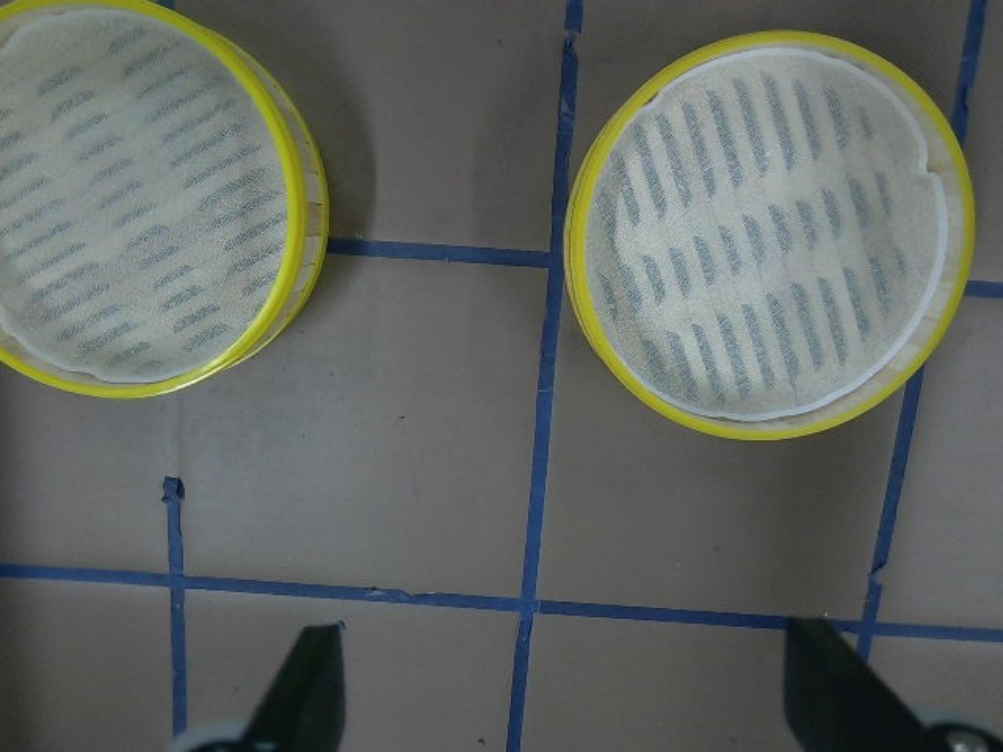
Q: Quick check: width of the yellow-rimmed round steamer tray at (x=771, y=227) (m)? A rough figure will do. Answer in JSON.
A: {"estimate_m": 0.22}
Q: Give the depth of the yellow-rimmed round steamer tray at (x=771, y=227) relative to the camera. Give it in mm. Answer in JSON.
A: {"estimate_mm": 437}
